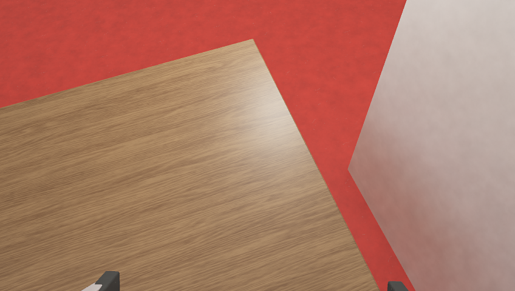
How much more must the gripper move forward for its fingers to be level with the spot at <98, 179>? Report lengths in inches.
~14.2 inches.
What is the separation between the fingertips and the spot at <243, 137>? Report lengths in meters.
~0.398 meters.
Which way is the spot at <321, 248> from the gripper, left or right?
Right.
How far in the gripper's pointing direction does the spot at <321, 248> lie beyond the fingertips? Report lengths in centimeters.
~28.0 centimeters.
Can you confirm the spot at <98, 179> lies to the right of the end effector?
No.
